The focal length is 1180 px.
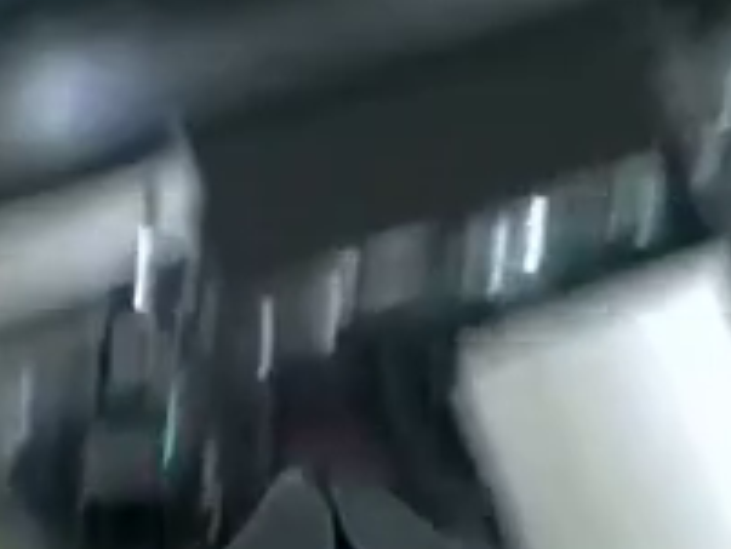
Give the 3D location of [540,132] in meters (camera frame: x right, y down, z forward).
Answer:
(0.529, -0.441, 3.810)

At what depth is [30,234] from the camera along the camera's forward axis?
11.994 feet

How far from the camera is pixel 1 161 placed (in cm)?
366.5

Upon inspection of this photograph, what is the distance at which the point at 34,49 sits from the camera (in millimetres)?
3699

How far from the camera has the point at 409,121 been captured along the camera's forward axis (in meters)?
3.782

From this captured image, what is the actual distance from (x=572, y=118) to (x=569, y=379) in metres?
3.269

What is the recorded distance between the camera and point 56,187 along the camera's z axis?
12.047ft

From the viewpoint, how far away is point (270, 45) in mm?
3764

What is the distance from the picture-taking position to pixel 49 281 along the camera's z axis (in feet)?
11.986

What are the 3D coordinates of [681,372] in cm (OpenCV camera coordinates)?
(16.2, 5.2, 63.6)

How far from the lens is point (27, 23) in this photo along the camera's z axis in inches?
145.79

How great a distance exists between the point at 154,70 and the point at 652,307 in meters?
3.259

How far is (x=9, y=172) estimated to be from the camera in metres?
3.663

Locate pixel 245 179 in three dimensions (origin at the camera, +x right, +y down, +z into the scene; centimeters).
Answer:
(-39.0, -29.7, 372.0)
